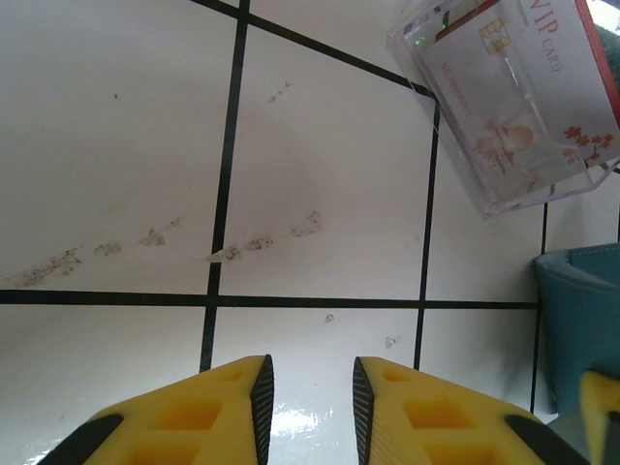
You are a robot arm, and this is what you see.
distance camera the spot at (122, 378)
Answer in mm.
116 millimetres
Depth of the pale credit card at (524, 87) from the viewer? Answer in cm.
16.1 centimetres
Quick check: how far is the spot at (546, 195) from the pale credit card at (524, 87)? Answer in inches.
2.1 inches
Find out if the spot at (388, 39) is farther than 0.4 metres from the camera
no
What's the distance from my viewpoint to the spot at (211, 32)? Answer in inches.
5.1 inches
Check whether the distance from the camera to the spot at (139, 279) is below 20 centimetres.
yes
